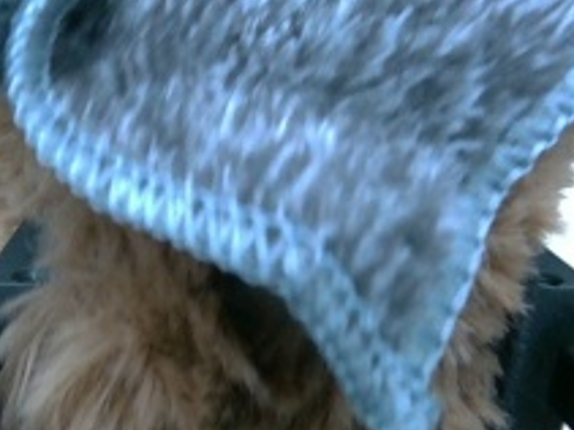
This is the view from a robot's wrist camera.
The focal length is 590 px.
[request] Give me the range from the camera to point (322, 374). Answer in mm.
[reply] 69 mm or so.
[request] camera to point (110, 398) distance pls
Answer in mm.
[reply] Close to 62 mm.
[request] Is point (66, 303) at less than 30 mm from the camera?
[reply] No
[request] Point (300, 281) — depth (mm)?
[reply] It's about 67 mm away.
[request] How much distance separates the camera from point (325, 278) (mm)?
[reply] Depth: 66 mm.
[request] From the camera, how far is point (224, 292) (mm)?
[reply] About 68 mm from the camera.
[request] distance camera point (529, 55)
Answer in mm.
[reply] Approximately 74 mm.
